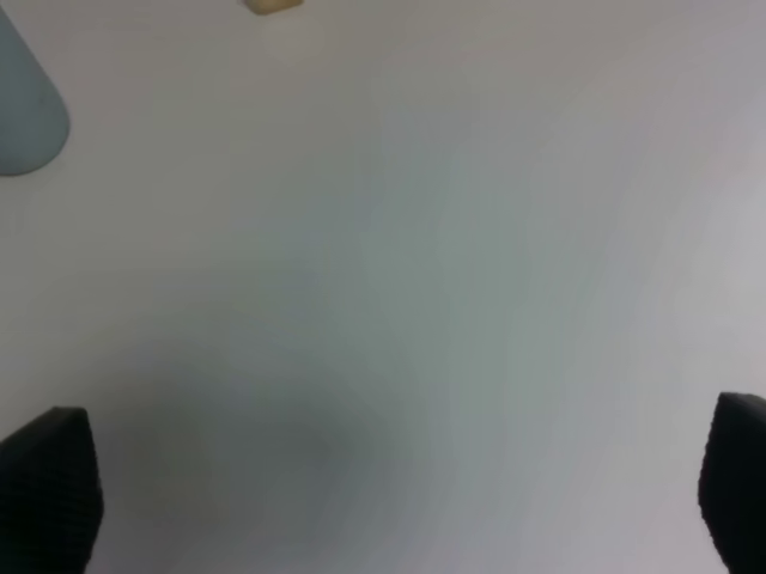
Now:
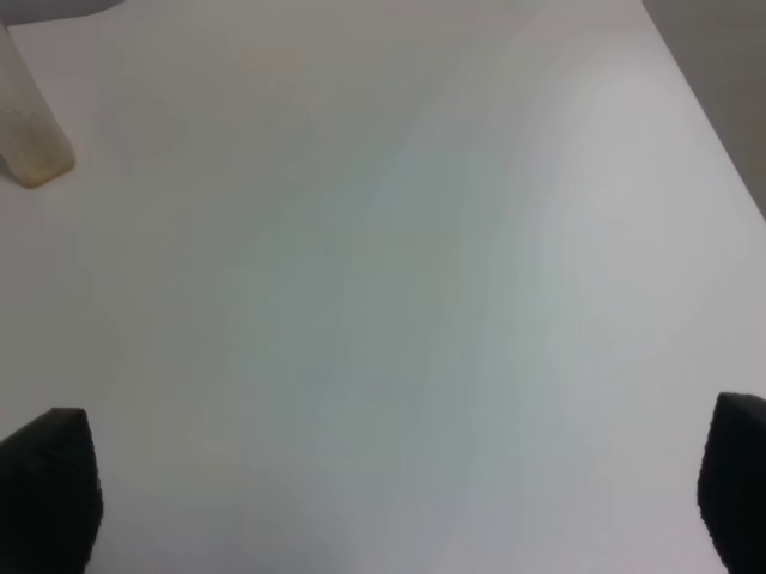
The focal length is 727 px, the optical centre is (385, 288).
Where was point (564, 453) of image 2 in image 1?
hidden
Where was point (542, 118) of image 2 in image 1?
out of view
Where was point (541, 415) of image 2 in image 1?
hidden
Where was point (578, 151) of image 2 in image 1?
out of view
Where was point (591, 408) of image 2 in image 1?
out of view
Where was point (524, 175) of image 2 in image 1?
out of view
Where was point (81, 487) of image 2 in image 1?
on the gripper
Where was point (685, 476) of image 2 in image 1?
out of view
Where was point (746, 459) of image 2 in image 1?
on the gripper
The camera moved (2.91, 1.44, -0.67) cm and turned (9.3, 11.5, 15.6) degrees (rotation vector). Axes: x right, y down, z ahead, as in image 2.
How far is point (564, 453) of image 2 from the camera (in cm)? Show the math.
In image 1: hidden, so can't triangulate
Depth ≈ 35.9 cm
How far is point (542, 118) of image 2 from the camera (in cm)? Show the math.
In image 1: out of view, so can't triangulate
Depth ≈ 51.7 cm
